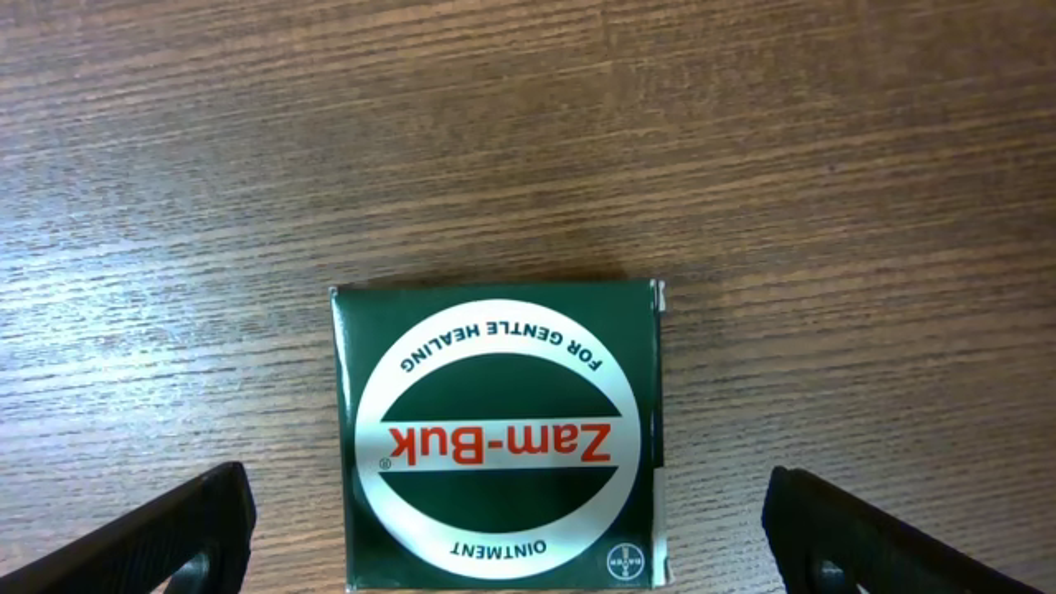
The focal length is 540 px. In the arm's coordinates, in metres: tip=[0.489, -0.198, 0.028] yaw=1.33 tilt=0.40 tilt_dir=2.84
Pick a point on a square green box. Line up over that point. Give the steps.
Square green box: pixel (500, 438)
Going straight down, the gripper lands at: (521, 469)
Offset right in the picture ≈ -0.004 m
Offset up in the picture ≈ 0.006 m
Picture right, in the arm's axes = (cos(yaw), sin(yaw)) = (cos(1.33), sin(1.33)) = (0.238, 0.971)
Picture up, in the arm's axes = (-sin(yaw), cos(yaw)) = (-0.971, 0.238)
Move = offset right × picture right + offset up × picture up = -0.004 × (0.238, 0.971) + 0.006 × (-0.971, 0.238) = (-0.007, -0.002) m
New position = tip + move = (0.489, -0.198) + (-0.007, -0.002) = (0.482, -0.200) m
Length of the move = √((-0.007)² + (-0.002)²) = 0.007 m
Already lined up (within 0.02 m)? 0.007 < 0.02, so yes
